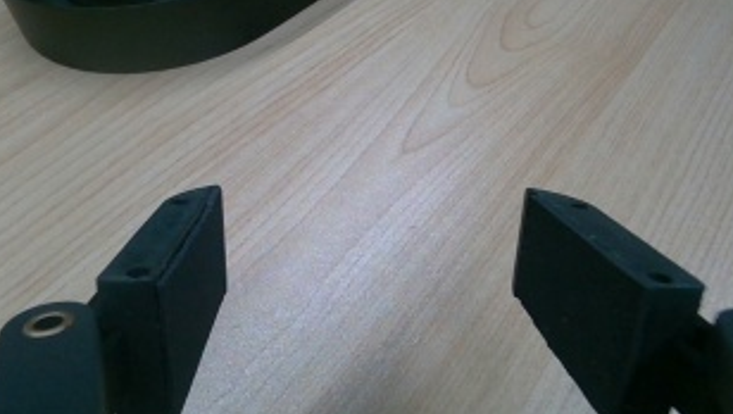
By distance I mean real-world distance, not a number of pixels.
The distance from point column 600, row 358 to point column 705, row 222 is 113 mm.
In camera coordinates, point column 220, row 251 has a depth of 96 mm.
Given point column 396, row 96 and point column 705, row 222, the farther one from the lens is point column 396, row 96.
